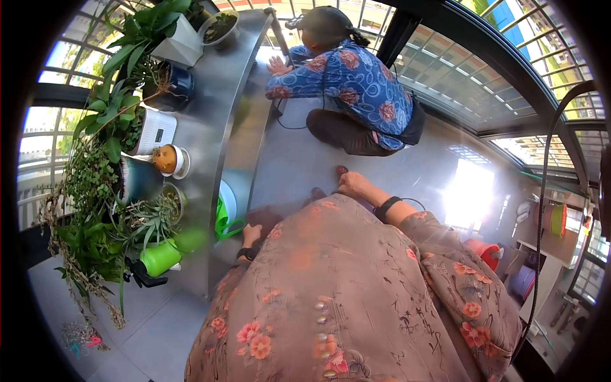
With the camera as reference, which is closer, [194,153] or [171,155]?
[171,155]

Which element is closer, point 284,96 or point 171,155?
point 171,155

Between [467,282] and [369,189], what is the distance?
375 mm

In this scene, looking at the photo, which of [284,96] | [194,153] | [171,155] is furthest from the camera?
[284,96]

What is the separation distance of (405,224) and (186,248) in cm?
72.4

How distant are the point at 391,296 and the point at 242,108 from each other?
1.03m

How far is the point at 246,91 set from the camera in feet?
2.79

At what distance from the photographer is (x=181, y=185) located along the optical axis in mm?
576

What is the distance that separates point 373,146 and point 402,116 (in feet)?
0.64

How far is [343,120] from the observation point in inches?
32.43

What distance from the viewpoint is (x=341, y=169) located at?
1.32 m

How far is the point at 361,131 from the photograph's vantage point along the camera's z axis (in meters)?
0.82

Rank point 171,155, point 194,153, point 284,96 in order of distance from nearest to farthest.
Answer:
point 171,155 < point 194,153 < point 284,96

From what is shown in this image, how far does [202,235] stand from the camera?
1.924 feet

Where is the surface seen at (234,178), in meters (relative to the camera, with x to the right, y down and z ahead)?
(-0.470, -0.090, 1.061)

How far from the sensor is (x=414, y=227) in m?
0.35

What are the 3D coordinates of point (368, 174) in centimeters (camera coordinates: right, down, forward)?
(36.3, -13.6, 131.5)

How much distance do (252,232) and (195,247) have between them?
241mm

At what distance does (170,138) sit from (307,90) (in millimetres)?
524

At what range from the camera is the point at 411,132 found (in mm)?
784

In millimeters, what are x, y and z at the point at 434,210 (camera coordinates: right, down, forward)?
(914, 129, 1300)

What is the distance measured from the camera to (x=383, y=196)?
0.47 meters
